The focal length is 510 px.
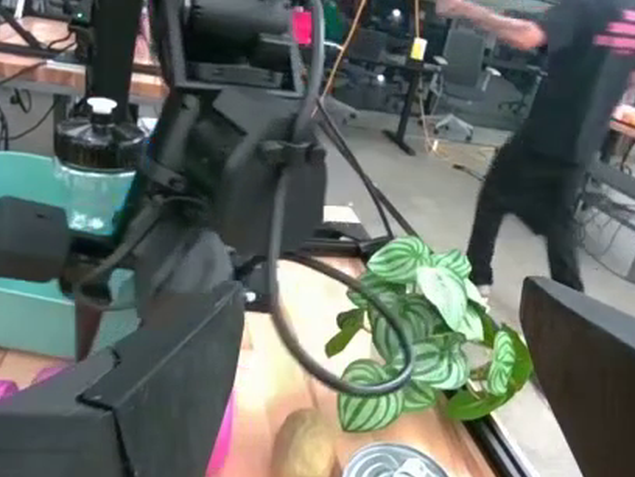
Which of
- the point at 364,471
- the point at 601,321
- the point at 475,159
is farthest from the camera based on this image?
the point at 475,159

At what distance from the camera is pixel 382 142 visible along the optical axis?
4.765 m

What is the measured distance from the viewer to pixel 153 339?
0.079m

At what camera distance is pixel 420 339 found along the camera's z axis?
436 millimetres

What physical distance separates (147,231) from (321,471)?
0.213 meters

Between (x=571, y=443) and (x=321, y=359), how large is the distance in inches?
17.87

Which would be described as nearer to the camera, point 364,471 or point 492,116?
point 364,471

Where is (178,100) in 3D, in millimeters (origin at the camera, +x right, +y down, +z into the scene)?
(-73, -73, 269)

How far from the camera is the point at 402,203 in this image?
11.060ft

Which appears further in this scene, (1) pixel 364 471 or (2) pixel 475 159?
(2) pixel 475 159

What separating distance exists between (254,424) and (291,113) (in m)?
0.295

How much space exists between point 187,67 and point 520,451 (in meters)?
0.412

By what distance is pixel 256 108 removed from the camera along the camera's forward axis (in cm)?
25.0

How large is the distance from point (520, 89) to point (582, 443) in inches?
217.61

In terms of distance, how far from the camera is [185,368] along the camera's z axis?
77 millimetres

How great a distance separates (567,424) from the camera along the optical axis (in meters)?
0.088

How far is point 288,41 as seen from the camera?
287mm

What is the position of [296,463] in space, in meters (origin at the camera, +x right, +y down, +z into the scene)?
(-0.015, 0.165, 0.376)

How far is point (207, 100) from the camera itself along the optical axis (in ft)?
0.873

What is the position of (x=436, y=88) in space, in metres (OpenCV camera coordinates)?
(1.133, -1.428, 4.713)

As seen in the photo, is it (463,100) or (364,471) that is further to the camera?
(463,100)

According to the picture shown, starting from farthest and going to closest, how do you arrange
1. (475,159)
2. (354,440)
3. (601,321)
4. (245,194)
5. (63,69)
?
(475,159)
(63,69)
(354,440)
(245,194)
(601,321)

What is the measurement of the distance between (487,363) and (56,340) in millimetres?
379
